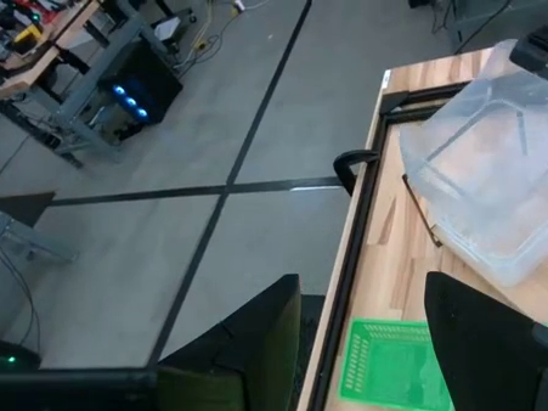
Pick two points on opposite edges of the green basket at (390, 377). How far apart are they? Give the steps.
Real size: about 11.5 cm
Opposite edges: (394, 407), (408, 322)
Apparent size = sqrt((408 - 394)^2 + (407 - 322)^2) = 86 px
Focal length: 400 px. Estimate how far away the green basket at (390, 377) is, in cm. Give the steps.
Depth = focal length * real size / apparent size = 400 * 11.5 / 86 = 53.5 cm
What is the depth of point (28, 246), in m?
2.675
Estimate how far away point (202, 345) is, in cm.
6.6
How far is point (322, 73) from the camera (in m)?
2.756
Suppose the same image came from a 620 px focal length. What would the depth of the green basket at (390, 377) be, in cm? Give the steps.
Depth = focal length * real size / apparent size = 620 * 11.5 / 86 = 82.9 cm
